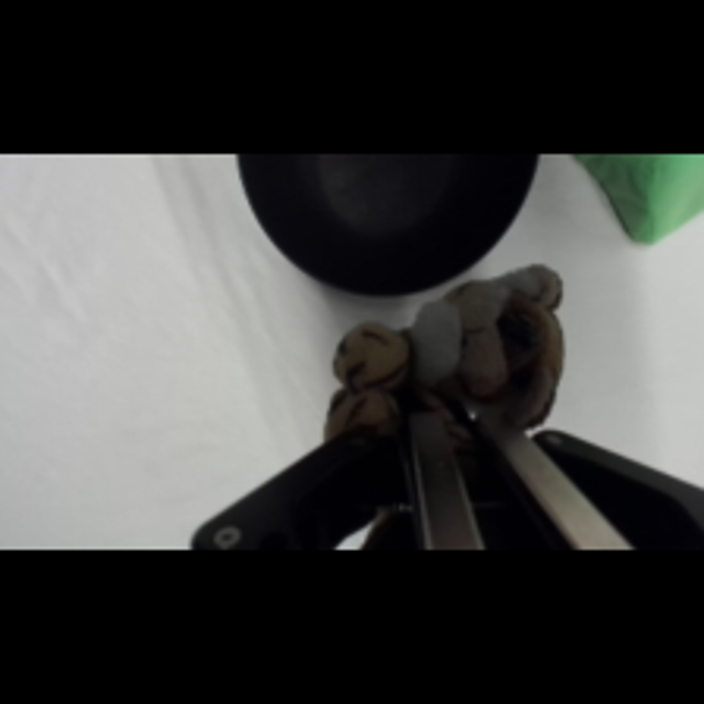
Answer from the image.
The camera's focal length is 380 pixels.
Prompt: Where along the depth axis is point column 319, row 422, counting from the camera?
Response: 329 mm

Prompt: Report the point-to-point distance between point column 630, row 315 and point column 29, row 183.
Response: 476 mm

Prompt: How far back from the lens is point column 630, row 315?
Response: 295 mm

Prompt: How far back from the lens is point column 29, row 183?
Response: 294 mm

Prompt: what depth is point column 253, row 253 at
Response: 298 mm

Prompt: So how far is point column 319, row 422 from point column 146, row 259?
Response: 194 mm

